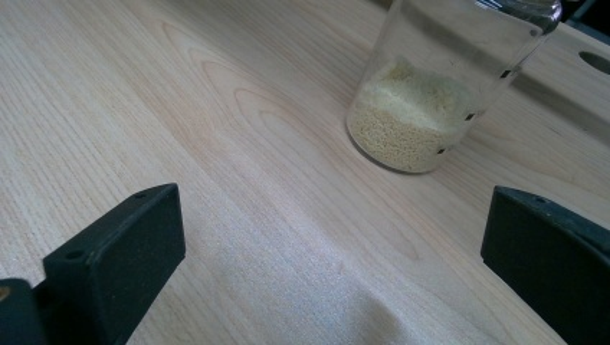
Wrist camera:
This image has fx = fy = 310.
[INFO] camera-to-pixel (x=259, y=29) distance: 22.0 centimetres.
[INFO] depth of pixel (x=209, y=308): 10.1 centimetres.
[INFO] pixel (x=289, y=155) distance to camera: 15.0 centimetres.
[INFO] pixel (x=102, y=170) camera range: 12.3 centimetres.
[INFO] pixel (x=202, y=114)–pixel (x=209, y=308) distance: 9.3 centimetres.
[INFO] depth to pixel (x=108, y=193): 11.8 centimetres.
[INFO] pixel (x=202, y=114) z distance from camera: 15.5 centimetres.
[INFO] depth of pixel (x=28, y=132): 12.6 centimetres.
